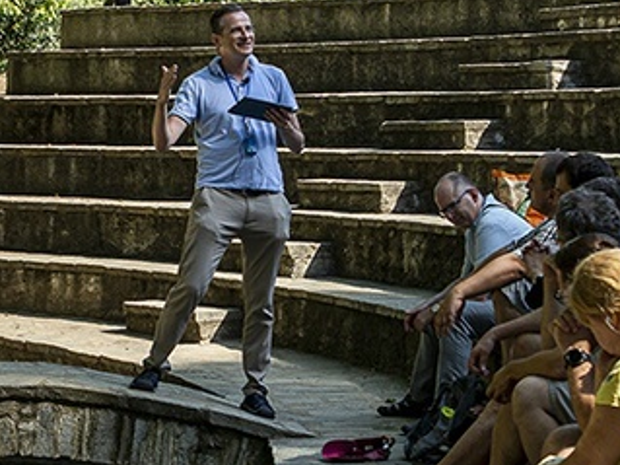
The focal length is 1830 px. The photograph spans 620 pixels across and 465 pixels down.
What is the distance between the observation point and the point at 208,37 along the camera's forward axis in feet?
50.3

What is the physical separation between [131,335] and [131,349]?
0.66 metres

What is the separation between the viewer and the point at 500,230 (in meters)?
8.05

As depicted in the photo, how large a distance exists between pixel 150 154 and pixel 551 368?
27.5ft

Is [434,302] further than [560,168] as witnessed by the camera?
Yes

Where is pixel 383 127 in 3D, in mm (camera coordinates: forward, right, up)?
(12940, 521, 739)

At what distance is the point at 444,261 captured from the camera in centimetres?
1113

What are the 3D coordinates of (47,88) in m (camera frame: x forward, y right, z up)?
(15.99, -2.25, 1.23)

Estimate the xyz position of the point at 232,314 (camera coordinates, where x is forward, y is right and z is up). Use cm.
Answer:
(1174, -49, -52)

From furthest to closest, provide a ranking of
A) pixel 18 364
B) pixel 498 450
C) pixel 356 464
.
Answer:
pixel 18 364 > pixel 356 464 > pixel 498 450

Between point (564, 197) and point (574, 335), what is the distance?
0.93m

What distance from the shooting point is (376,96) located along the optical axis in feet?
43.9

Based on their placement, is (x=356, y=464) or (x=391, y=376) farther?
(x=391, y=376)

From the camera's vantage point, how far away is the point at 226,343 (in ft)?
38.2

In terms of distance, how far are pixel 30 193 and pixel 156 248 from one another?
1.85 meters

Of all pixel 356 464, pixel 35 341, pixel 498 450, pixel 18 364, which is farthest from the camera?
pixel 35 341

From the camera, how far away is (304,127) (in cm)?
1375

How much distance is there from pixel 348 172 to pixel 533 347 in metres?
6.36

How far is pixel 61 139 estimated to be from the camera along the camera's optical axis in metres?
15.2

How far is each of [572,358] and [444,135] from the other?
7497 millimetres

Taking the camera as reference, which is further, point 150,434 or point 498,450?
point 150,434

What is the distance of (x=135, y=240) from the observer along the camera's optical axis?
13433mm

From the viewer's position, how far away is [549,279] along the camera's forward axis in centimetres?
597
